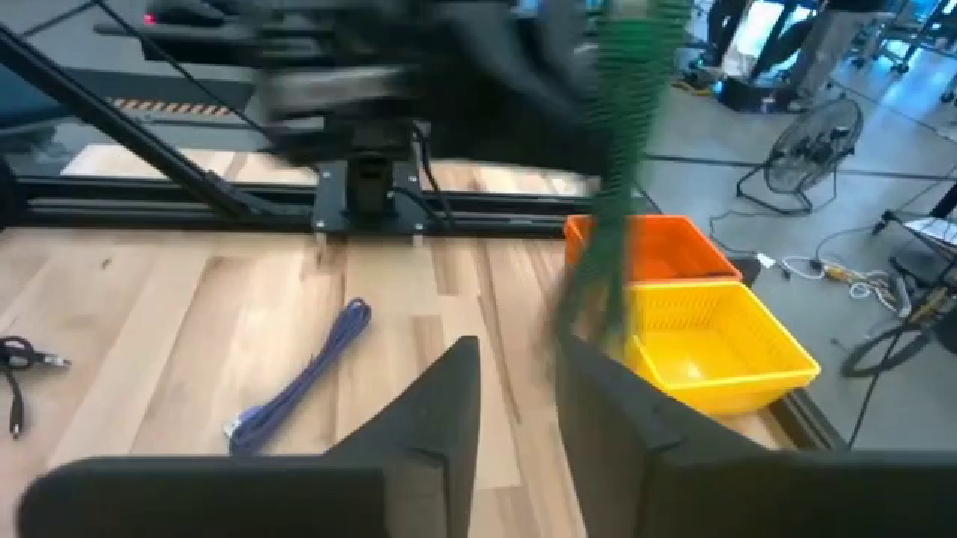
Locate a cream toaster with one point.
cream toaster not visible
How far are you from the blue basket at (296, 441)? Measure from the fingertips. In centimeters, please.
not in view
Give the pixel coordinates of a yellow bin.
(721, 348)
